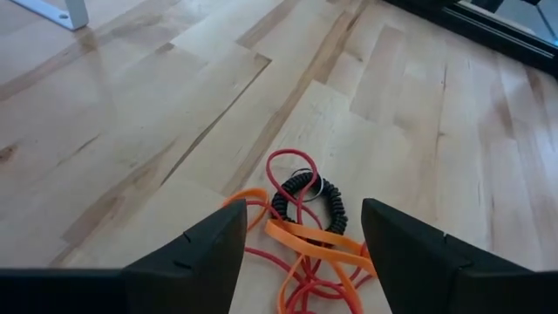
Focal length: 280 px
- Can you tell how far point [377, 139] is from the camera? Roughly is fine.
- 25cm
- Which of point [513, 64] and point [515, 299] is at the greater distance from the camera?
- point [513, 64]
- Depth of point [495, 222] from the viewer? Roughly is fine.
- 22cm
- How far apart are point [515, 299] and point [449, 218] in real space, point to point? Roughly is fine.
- 19cm
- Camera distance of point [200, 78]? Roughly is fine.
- 24cm
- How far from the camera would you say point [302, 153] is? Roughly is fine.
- 21cm
